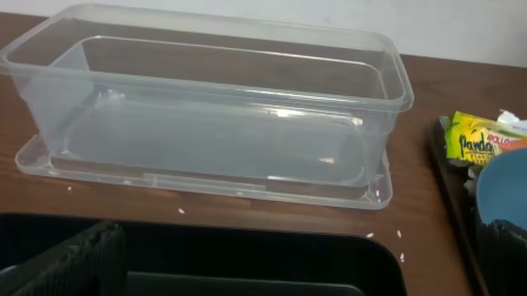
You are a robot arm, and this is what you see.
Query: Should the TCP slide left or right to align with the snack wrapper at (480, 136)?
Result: Right
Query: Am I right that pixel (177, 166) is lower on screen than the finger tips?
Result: No
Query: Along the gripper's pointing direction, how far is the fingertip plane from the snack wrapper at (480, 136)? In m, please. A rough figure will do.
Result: 0.23 m
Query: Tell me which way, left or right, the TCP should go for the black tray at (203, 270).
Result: Left
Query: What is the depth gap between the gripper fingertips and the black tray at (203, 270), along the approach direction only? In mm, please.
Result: 110 mm
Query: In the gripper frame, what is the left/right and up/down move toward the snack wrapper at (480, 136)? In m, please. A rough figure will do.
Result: Right 0.17 m, down 0.11 m
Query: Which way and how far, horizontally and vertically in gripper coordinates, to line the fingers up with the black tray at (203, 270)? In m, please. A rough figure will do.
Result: Left 0.07 m, down 0.14 m
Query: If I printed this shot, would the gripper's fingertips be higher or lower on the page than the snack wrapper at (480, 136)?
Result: Lower
